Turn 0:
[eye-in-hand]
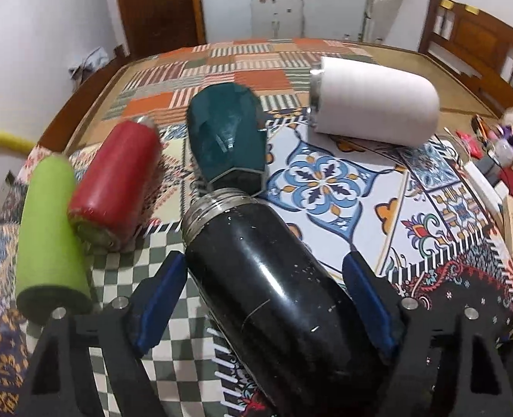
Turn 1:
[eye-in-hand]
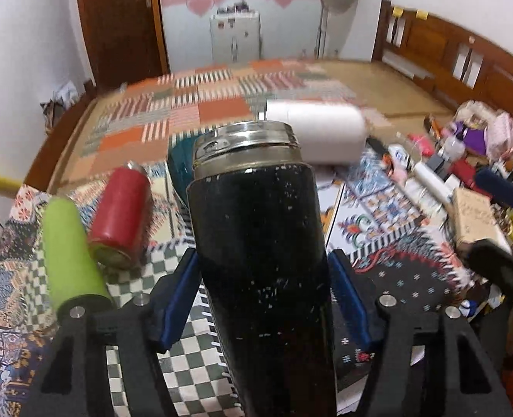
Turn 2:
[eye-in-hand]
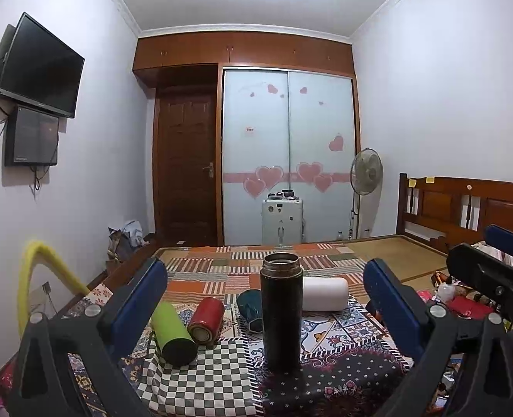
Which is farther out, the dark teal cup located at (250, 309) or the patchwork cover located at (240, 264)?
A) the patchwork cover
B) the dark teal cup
A)

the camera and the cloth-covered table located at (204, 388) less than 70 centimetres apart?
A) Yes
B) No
A)

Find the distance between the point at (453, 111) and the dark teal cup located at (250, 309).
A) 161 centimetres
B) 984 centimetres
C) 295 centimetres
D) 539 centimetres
A)

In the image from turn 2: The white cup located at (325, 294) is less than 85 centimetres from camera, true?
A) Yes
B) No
A)

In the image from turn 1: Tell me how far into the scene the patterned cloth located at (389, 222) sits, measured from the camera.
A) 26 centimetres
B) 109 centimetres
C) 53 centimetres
A)

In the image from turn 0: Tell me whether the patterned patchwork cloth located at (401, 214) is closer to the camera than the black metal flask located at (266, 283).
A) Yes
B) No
B)

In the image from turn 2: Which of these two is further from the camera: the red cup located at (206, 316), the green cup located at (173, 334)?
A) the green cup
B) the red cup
B)

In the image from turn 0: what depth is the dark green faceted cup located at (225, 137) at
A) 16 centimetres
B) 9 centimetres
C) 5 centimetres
A)

